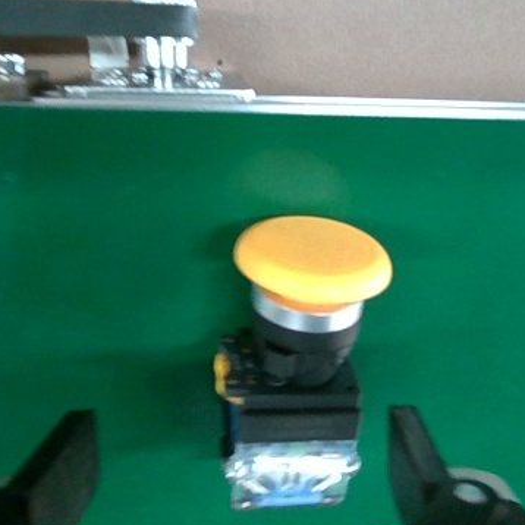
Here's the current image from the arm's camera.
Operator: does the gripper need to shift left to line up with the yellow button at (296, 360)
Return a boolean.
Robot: false
